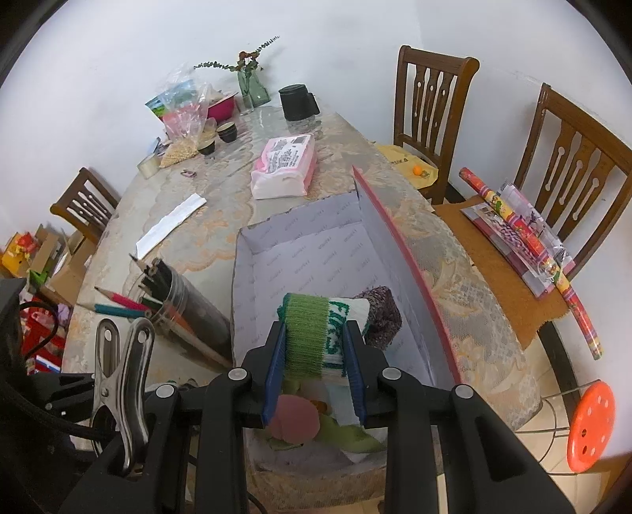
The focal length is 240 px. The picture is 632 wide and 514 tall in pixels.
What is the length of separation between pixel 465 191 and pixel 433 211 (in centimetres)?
107.1

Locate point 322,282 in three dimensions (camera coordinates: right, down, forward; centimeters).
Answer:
(0.7, 2.0, 28.4)

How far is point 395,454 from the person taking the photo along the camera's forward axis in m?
0.045

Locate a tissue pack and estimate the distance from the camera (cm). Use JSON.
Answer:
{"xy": [283, 166], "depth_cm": 36.9}

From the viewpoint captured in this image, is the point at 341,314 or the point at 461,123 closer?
the point at 341,314

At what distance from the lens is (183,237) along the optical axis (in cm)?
40.8

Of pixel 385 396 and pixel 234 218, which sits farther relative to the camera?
pixel 234 218

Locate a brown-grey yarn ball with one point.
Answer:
[381,316]

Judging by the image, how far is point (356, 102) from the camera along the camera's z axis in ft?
3.489

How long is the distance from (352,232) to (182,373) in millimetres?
289

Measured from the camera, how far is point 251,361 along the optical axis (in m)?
0.087

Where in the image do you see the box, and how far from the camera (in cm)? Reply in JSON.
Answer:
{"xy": [300, 245], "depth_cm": 32.5}

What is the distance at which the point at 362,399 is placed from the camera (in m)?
0.071

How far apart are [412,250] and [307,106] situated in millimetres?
584

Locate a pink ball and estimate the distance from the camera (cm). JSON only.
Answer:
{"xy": [296, 419], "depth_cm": 14.7}

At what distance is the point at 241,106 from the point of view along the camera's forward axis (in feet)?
2.866

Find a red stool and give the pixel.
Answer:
[591,427]

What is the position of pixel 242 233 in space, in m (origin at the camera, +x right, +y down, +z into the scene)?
(-0.097, -0.042, 0.306)

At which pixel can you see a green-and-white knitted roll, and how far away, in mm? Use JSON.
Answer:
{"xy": [306, 336], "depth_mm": 117}

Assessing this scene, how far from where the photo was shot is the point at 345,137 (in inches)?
20.29

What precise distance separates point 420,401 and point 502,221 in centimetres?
79.0

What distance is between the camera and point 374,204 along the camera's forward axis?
0.758 ft

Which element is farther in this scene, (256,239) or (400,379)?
(256,239)
